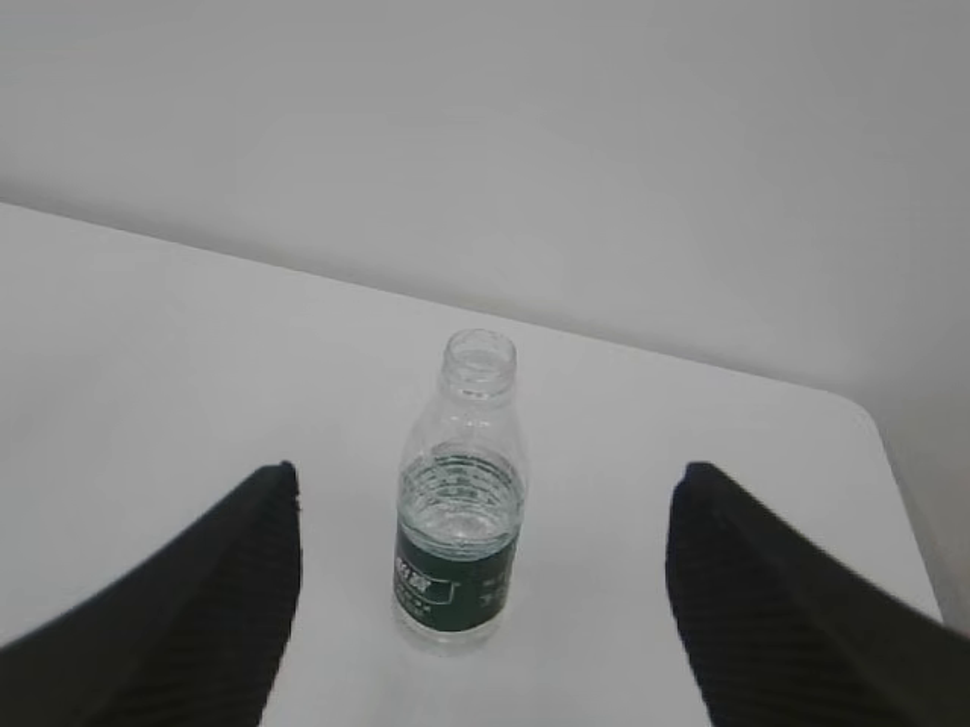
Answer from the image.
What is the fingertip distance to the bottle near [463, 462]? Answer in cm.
19.9
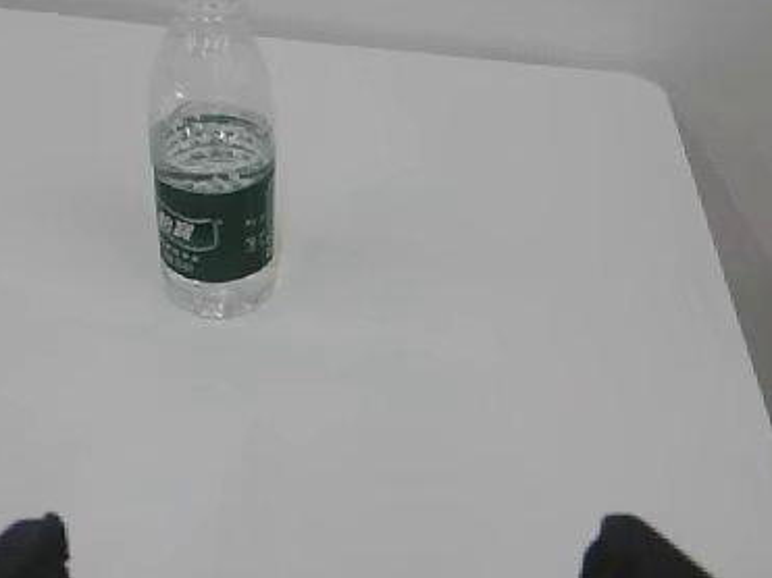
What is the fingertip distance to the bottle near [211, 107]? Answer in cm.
36.1
